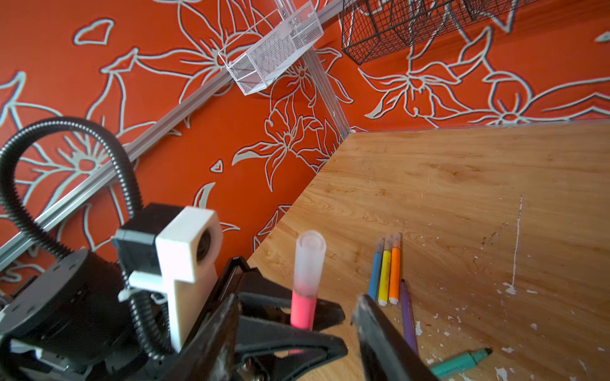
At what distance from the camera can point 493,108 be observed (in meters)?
0.520

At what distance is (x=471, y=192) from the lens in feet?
1.431

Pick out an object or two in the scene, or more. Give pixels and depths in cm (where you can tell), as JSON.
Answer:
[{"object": "clear pen cap", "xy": [309, 264]}, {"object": "purple pen", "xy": [407, 317], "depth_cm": 34.3}, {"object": "green pen", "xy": [462, 363], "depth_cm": 27.7}]

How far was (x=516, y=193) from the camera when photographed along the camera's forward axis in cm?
39.0

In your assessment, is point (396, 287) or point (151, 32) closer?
point (396, 287)

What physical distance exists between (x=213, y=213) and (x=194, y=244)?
2.1 centimetres

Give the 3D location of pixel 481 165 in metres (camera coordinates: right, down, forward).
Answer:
(0.401, -0.038, 0.465)

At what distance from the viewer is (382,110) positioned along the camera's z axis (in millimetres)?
735

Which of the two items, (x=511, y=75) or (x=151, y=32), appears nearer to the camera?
(x=511, y=75)

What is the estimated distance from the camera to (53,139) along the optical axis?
438 mm

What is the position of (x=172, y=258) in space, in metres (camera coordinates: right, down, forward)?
(-0.067, 0.037, 0.115)

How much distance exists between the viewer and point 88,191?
0.462 metres

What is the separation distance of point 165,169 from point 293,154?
408 mm

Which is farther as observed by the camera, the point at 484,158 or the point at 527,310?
the point at 484,158

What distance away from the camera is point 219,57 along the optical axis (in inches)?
23.70

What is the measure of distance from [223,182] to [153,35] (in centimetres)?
37.8

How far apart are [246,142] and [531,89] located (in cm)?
70.2

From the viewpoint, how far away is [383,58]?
0.613 meters
